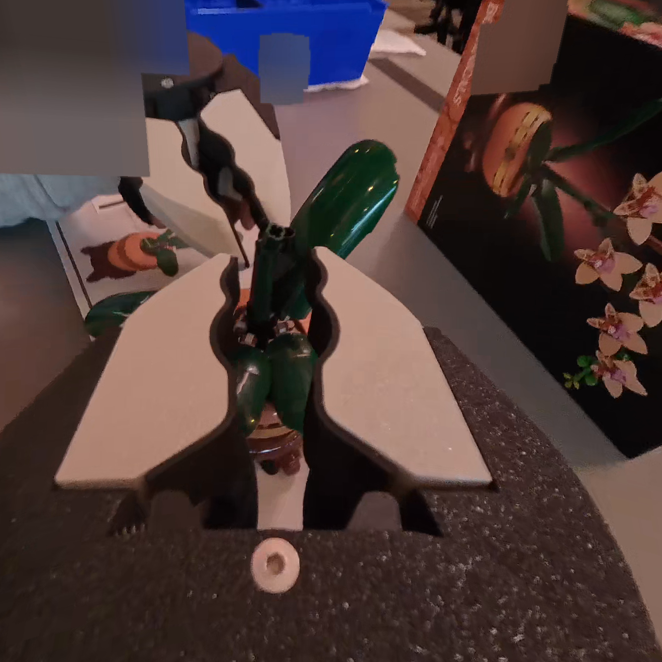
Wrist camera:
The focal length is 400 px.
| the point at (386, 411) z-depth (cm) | 8 |
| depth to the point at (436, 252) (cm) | 38 |
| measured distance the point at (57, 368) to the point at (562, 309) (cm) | 34 |
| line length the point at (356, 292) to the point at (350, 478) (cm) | 5 |
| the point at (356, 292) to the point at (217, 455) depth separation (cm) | 4 |
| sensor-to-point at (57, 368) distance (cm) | 24 |
